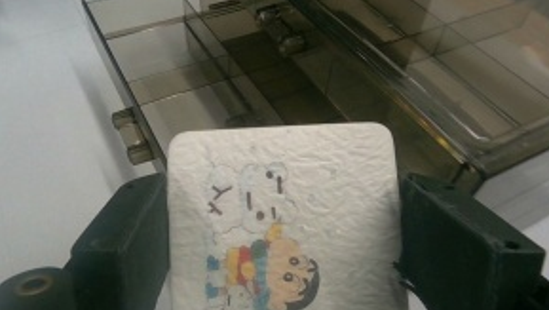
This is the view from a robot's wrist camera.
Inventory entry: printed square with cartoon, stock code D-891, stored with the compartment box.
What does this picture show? A dark gripper holds a white, textured square with a cartoon printed on it in front of a see-through, smoky brown container with compartments.
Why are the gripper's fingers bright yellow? They aren't yellow; the fingers are dark, almost black.
Who's farther from the camera here, the spot at pixel 208,303 or the point located at 160,58? Use a full sentence. Of the spot at pixel 208,303 and the point located at 160,58, the more remote from the camera is the point located at 160,58.
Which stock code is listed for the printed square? D-891
Of the white card located at 283,242 and the spot at pixel 61,44, which sits deeper in the scene? Use a full sentence. Between the spot at pixel 61,44 and the white card located at 283,242, the one that lies farther from the camera is the spot at pixel 61,44.
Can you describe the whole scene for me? Two dark gripper fingers hold a whitish square with rounded corners, printed with a cartoon child and cloud-like white shapes. Behind it, a translucent brown container divided into compartments sits on a pale surface.
